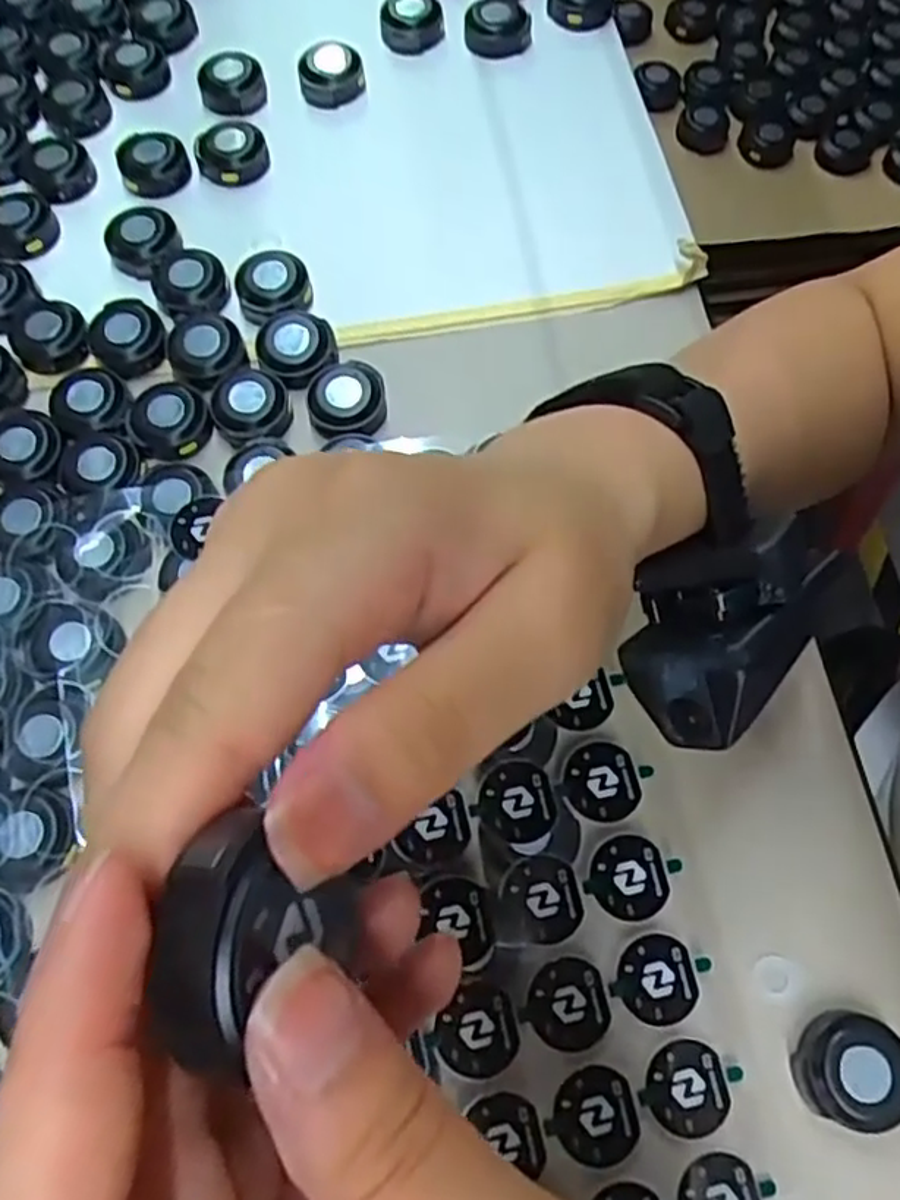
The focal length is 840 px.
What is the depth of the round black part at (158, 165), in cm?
36.5
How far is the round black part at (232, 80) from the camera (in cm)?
38.3
